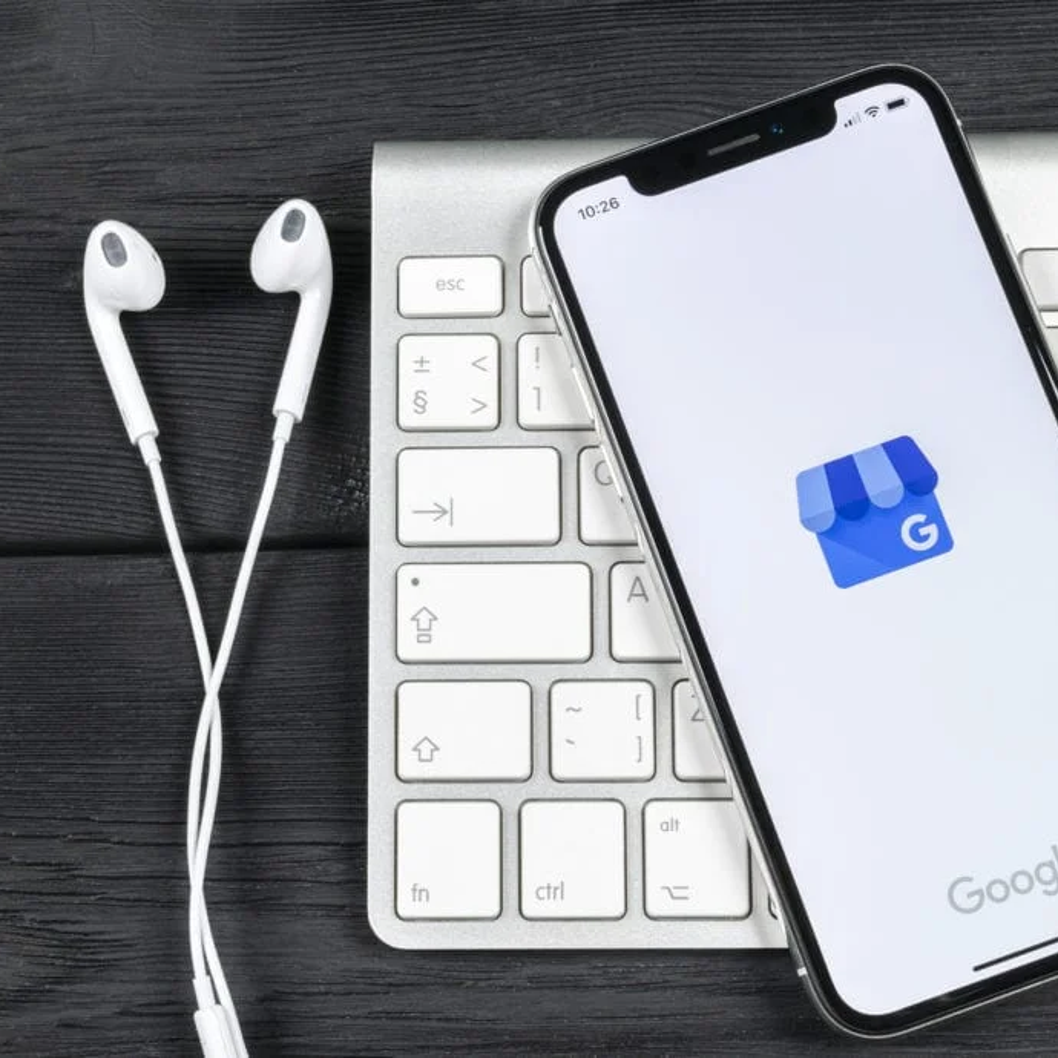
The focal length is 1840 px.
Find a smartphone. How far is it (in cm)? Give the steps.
Location: (887, 554)
Edge pixels: (715, 123), (1052, 971)
Apparent size = sqrt((1052 - 715)^2 + (971 - 123)^2) = 913 px
Actual size: about 13.9 cm
Depth = focal length * actual size / apparent size = 1840 * 13.9 / 913 = 28.0 cm
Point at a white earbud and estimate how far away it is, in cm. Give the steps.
Location: (301, 276)
Edge pixels: (293, 198), (301, 417)
Apparent size = sqrt((301 - 293)^2 + (417 - 198)^2) = 219 px
Actual size: about 3.5 cm
Depth = focal length * actual size / apparent size = 1840 * 3.5 / 219 = 29.4 cm
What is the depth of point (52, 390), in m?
0.303
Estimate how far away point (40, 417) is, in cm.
30.3
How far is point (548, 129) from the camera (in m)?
0.309
